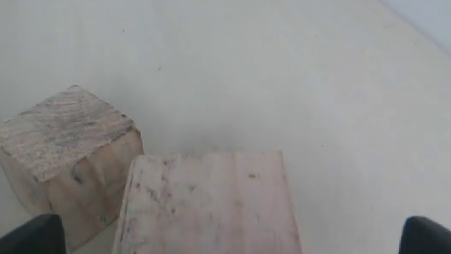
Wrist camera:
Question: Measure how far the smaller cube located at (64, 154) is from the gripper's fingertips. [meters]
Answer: Around 0.094 m

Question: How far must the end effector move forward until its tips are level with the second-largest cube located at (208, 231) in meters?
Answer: Around 0.015 m

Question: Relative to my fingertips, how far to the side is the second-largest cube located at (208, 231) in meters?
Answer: 0.007 m left

